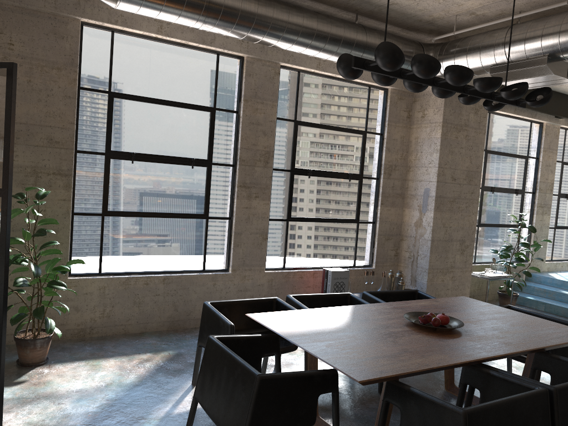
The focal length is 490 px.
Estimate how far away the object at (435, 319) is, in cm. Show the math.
Endpoints: (418, 319), (449, 320)
Actual size ≈ 23.2 cm
Size in pixels = √((449 − 418)² + (320 − 319)²) = 31 px
Depth = focal length × actual size ÷ size in pixels = 490 × 23.2 ÷ 31 = 366.7 cm
